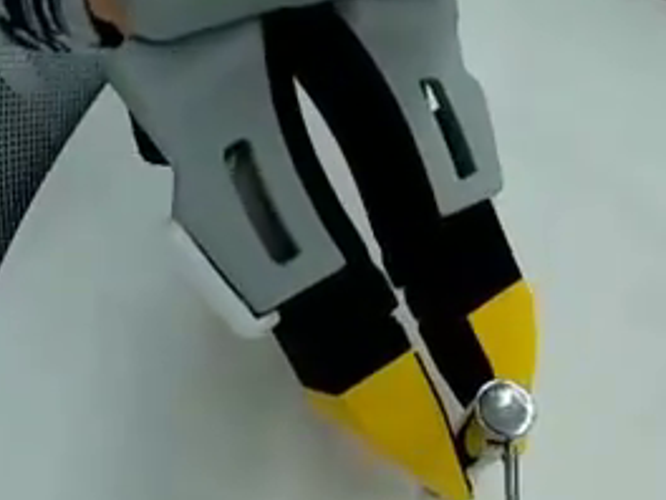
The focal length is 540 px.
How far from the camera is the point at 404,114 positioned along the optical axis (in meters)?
0.122

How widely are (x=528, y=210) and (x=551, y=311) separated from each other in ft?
0.164

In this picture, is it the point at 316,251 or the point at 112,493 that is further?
the point at 112,493

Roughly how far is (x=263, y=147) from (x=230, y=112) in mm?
10

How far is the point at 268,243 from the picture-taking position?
10.9 centimetres

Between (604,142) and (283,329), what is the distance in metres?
0.217

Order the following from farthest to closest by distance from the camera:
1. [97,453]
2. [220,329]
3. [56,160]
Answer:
[56,160] → [220,329] → [97,453]

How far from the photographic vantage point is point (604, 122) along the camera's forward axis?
0.260m

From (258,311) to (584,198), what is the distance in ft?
0.589

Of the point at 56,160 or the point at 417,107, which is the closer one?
the point at 417,107

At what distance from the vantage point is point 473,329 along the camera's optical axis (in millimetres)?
121

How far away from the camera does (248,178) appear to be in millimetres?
109

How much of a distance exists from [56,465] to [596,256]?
0.225m

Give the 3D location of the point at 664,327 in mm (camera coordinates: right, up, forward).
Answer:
(134, -28, 186)

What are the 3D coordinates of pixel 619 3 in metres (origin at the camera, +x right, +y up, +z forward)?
(0.213, 0.214, 0.361)

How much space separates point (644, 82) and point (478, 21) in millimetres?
114

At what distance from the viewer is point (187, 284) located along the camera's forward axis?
0.195 meters

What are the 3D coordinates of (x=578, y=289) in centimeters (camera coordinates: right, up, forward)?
(9.7, -1.4, 19.6)

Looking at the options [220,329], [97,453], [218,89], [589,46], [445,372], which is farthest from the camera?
[589,46]

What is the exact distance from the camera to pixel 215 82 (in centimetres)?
10.4

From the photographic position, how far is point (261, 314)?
10.6 cm

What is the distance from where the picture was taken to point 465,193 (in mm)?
125

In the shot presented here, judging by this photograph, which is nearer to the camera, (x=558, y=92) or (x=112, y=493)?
(x=112, y=493)
